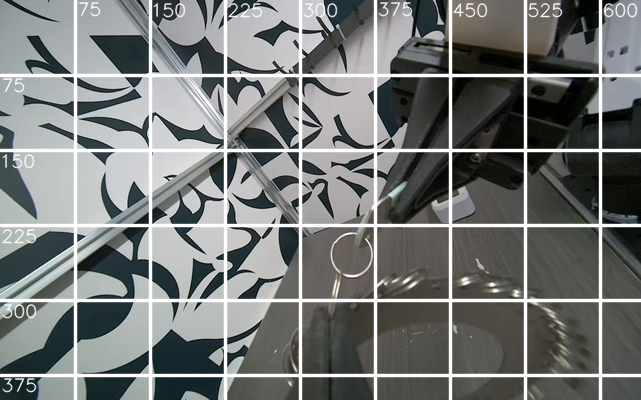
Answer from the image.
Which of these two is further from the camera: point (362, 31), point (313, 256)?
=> It would be point (313, 256).
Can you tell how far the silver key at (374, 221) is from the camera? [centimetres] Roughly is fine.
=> The camera is 11 cm from the silver key at (374, 221).
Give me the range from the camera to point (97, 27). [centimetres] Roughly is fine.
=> About 60 cm from the camera.
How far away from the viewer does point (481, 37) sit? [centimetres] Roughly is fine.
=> The depth is 12 cm.
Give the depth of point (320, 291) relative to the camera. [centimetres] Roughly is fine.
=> It's about 60 cm away.
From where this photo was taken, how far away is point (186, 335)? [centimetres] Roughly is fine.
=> That's 55 cm.
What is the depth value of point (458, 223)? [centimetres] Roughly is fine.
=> 48 cm from the camera.
